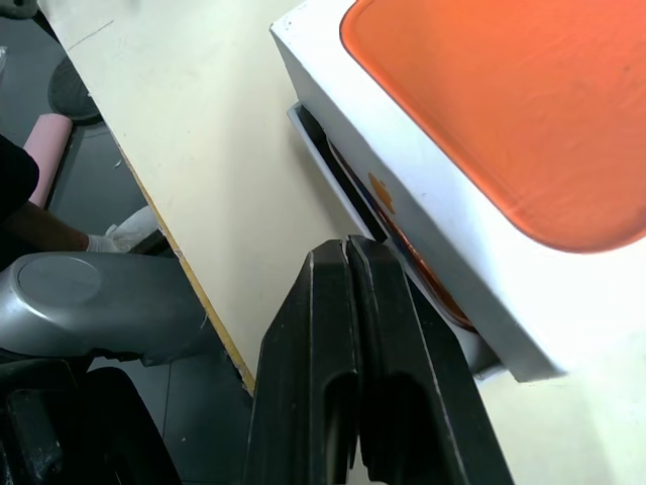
So is the spot at pixel 395,125 further from the camera than 2 inches, would you say?
Yes
Between the spot at pixel 385,34 and the white box located at 314,141, how far is it? (in inches) Round it. Answer in a sentence.
It comes to 2 inches.
The orange phone located at 419,268 closer than 7 inches to the lens?
Yes
Looking at this photo, is the spot at pixel 121,33 or the white box located at 314,141 farther from where the picture was taken? Answer in a sentence.
That's the spot at pixel 121,33.
Kindly provide the distance between the spot at pixel 233,324 and the spot at pixel 567,237. (in inches) Round it. Tell me briefly.
Looks like 4 inches.
Give the depth of the spot at pixel 586,81 relative to the camera. (in inches) Round it. Tell me briefly.
Around 3 inches.
Which sits closer to the camera, the spot at pixel 567,237 or the spot at pixel 385,34, in this frame? Answer in a sentence.
The spot at pixel 567,237 sits closer.
Say how far the spot at pixel 279,324 is from the orange phone located at 419,268. (in inches) Round it. Answer in a sentence.
It comes to 2 inches.
